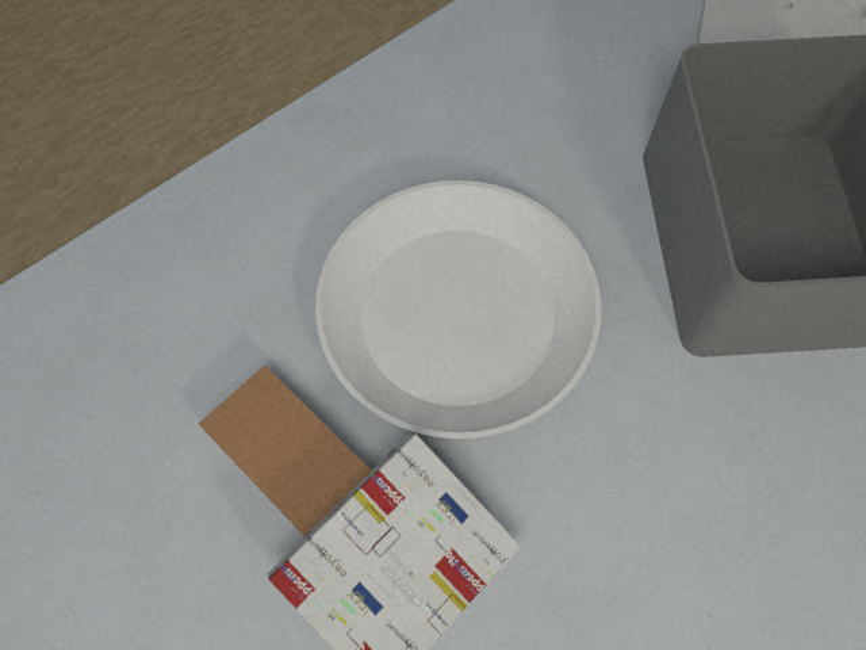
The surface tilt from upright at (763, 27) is 90°.
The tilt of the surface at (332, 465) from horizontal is 0°.
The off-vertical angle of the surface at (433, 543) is 72°.
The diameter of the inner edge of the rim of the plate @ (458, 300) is 7 in.
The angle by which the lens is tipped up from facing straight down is 24°.
